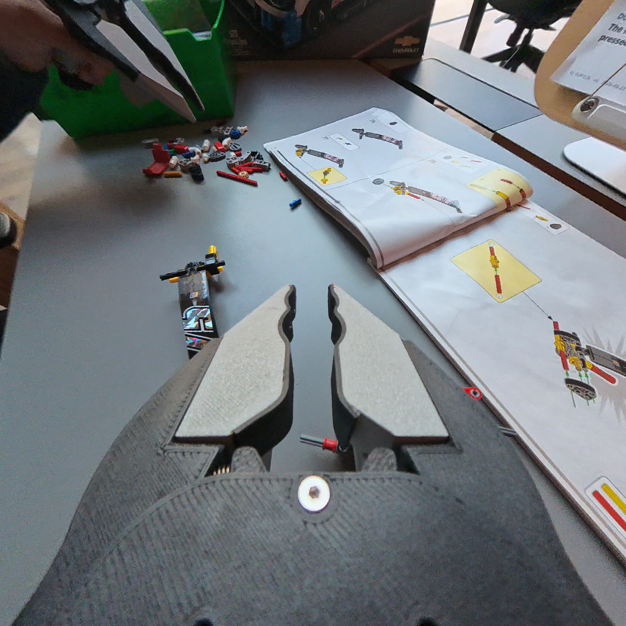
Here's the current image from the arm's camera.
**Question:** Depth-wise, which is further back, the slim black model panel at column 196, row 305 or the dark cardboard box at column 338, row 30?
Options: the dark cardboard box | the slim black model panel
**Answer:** the dark cardboard box

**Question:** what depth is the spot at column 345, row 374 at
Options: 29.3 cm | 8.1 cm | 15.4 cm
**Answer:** 8.1 cm

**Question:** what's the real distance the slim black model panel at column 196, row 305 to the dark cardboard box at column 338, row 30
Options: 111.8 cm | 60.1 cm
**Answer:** 60.1 cm

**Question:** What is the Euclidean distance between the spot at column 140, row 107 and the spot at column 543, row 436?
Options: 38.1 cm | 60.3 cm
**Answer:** 60.3 cm

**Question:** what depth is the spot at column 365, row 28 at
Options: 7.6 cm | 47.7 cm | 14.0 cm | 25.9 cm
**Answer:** 47.7 cm

